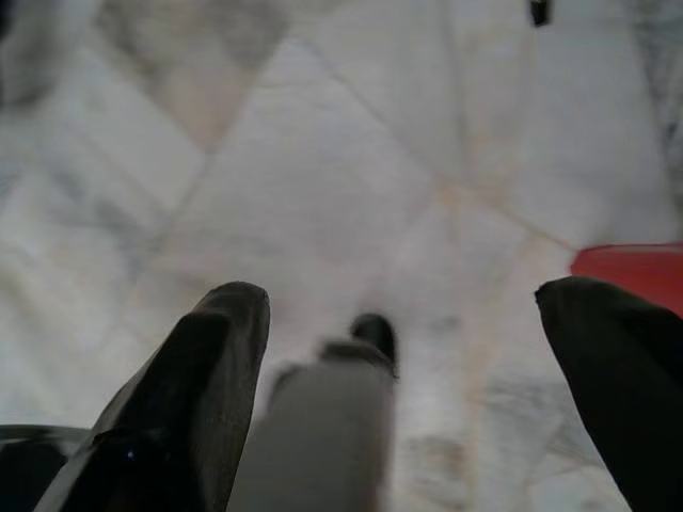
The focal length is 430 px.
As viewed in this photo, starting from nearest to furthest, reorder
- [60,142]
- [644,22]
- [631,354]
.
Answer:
[631,354], [644,22], [60,142]

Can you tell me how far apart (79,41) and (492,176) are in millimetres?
832

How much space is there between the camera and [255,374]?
94 millimetres

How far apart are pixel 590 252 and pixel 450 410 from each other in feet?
0.937

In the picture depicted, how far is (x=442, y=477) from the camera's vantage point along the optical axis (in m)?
0.608

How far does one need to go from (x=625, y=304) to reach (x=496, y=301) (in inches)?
21.84

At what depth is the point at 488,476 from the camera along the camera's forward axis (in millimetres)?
600

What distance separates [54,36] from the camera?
0.860 metres

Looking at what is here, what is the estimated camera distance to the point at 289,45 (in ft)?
2.153

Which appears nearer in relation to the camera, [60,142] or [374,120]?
[374,120]

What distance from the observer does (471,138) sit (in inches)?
24.30

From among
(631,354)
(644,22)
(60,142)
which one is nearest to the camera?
(631,354)

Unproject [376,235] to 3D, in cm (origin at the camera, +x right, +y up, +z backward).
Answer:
(4.8, 2.4, -62.8)

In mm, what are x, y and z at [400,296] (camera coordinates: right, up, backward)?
(82, -64, -621)

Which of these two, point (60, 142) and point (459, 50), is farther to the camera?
point (60, 142)

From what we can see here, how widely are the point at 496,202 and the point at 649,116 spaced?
0.233 metres

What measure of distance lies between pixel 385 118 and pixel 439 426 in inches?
17.70

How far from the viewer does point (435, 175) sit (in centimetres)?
62.1

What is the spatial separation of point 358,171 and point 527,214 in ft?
0.814

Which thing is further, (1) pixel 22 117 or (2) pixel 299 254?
(1) pixel 22 117

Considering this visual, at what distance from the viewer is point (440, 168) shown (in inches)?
24.44

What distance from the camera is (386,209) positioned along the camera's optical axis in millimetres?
628

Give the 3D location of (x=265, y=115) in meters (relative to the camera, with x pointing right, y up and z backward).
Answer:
(-0.120, 0.208, -0.656)
